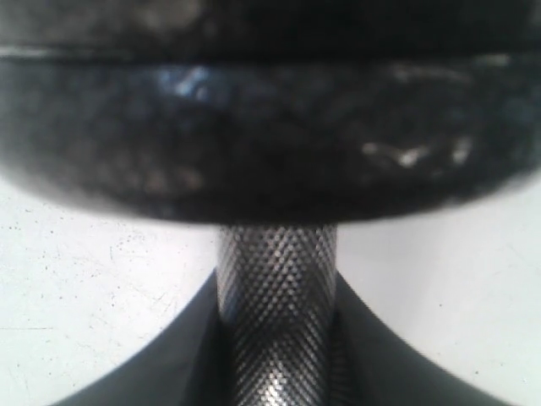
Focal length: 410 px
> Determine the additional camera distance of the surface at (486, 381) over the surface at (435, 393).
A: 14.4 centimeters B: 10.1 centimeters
B
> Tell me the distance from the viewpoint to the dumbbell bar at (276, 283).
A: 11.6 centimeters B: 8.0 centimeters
B
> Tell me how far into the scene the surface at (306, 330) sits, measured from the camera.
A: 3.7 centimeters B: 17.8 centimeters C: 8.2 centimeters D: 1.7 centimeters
C
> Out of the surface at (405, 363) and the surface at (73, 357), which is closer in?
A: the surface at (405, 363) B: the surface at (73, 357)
A
